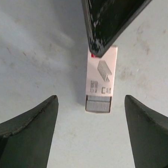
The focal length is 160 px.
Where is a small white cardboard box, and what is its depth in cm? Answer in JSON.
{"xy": [102, 75], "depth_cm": 17.4}
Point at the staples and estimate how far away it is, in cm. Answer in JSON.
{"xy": [97, 103], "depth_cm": 18.1}
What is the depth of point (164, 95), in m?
0.19
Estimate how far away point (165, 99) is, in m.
0.19
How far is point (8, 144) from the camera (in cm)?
6.2
